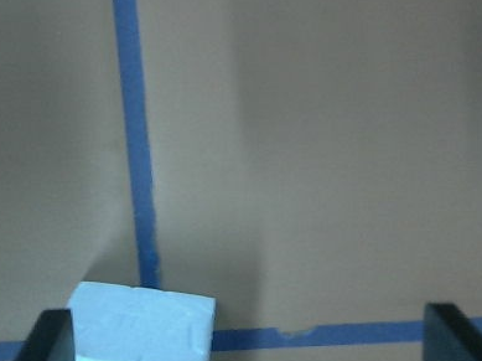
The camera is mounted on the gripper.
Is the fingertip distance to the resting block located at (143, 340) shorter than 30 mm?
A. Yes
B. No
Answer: B. No
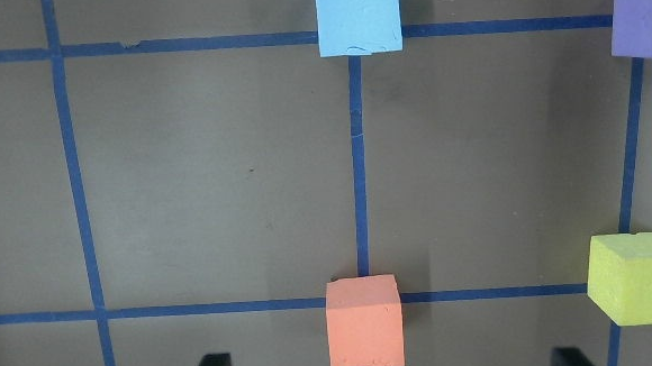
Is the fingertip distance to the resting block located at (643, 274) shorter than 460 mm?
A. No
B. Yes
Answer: B. Yes
